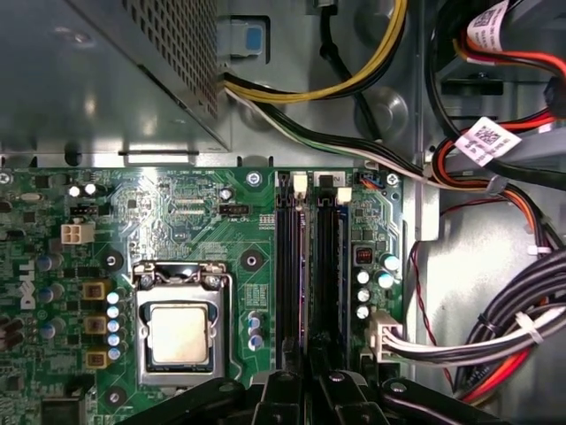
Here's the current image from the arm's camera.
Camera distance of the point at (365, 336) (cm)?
18.1

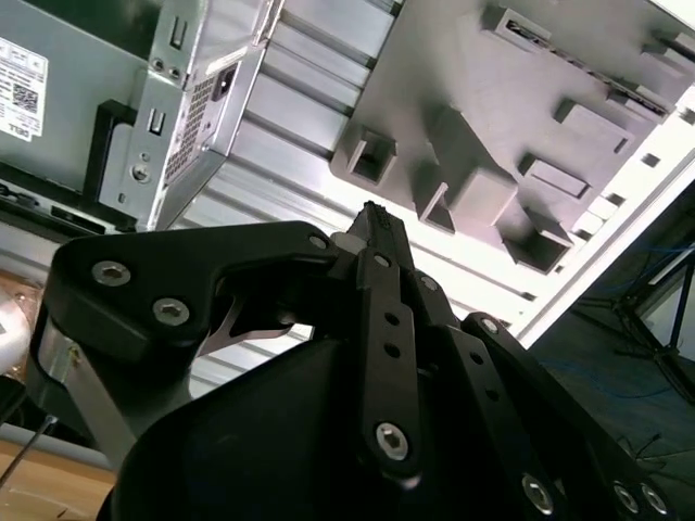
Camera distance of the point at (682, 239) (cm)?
130.0

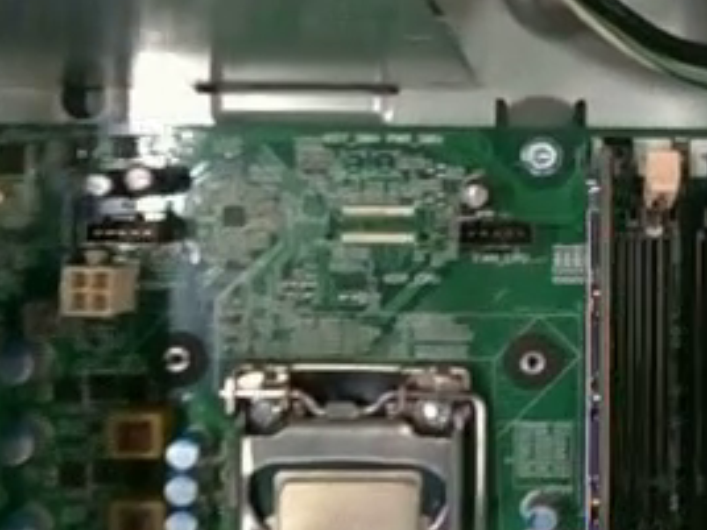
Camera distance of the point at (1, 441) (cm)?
24.2

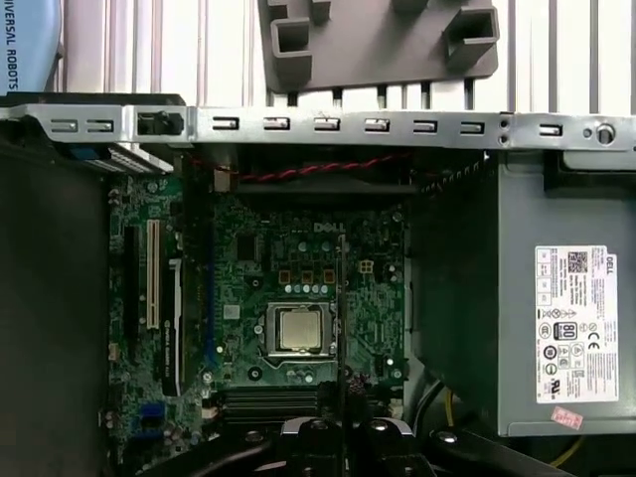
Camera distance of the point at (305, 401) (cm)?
32.5

